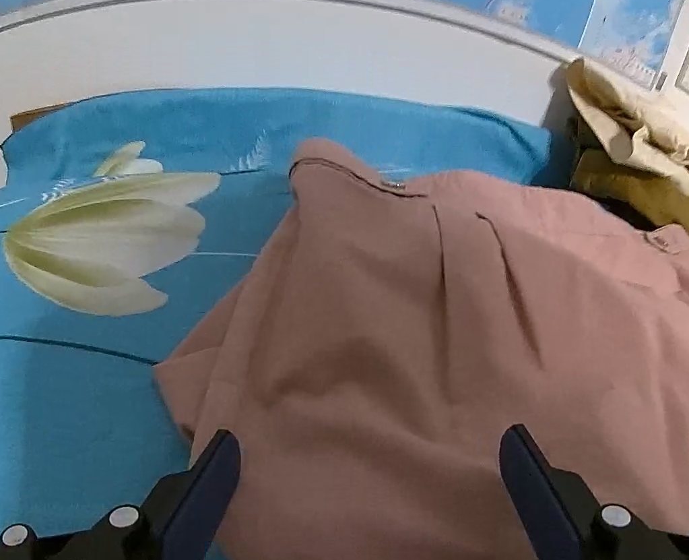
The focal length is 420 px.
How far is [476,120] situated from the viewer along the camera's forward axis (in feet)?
1.321

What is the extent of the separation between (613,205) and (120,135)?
1.640ft

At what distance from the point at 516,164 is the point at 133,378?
0.432 meters

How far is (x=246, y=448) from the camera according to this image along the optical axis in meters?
0.134

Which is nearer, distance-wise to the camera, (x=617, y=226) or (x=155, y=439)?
(x=155, y=439)

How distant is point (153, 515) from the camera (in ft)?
0.225

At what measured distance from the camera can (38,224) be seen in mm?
236

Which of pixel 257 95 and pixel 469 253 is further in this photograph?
pixel 257 95

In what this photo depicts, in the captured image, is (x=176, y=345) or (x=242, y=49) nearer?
(x=176, y=345)

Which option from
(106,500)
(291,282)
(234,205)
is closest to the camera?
(106,500)

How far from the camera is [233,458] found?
104 mm

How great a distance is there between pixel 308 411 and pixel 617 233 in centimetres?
28.5

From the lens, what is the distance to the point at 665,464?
5.19 inches

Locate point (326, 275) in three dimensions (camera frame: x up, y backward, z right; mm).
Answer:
(2, -180, -8)

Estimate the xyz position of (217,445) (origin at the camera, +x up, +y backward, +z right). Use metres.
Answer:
(-0.042, -0.098, -0.034)

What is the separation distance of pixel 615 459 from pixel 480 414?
6.7 centimetres

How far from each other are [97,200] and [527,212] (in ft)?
1.000

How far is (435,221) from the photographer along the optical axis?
220 millimetres

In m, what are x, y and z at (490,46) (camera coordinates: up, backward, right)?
(0.241, -0.355, 0.142)

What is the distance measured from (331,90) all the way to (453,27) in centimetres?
13.5

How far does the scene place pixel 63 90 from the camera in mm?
315

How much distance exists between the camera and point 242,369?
0.508ft

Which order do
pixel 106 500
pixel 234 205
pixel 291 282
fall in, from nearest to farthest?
1. pixel 106 500
2. pixel 291 282
3. pixel 234 205
